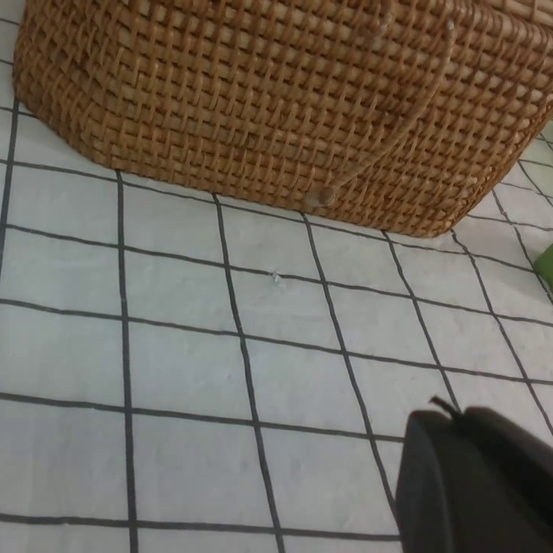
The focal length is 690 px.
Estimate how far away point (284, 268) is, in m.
0.32
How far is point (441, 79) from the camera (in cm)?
28.4
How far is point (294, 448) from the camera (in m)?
0.25
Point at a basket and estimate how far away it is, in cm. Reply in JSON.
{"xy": [300, 115], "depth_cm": 29.5}
